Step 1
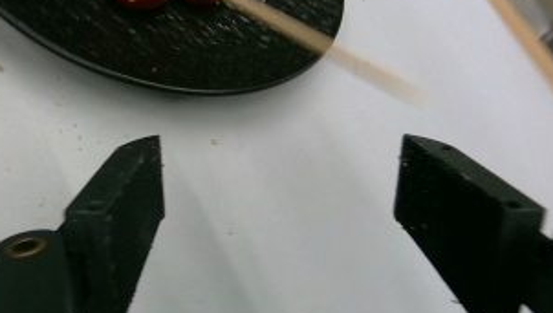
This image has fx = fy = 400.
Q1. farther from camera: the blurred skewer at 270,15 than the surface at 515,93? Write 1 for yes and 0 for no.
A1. 0

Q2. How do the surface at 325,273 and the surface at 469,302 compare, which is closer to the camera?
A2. The surface at 469,302

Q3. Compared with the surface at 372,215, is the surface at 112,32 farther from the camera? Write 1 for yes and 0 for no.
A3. 0

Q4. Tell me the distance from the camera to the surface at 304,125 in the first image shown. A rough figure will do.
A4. 0.21m

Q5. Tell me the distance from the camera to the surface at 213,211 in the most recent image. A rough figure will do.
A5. 0.17m

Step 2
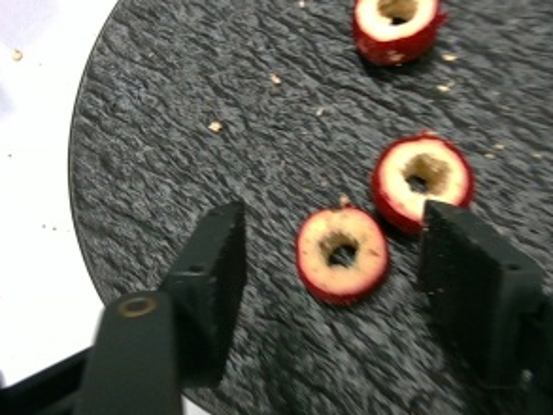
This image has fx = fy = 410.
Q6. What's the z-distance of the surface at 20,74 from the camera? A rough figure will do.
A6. 0.20m

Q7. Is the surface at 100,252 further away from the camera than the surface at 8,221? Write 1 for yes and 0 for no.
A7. 0

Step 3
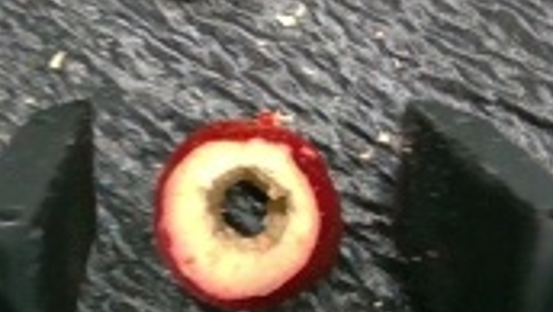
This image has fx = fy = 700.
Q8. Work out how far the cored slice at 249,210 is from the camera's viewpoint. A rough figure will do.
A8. 0.12m

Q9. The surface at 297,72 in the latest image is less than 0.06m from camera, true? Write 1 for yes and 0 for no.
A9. 0

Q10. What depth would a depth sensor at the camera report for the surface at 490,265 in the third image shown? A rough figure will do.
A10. 0.08m

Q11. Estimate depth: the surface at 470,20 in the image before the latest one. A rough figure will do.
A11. 0.14m

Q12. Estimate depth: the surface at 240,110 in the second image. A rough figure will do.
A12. 0.16m

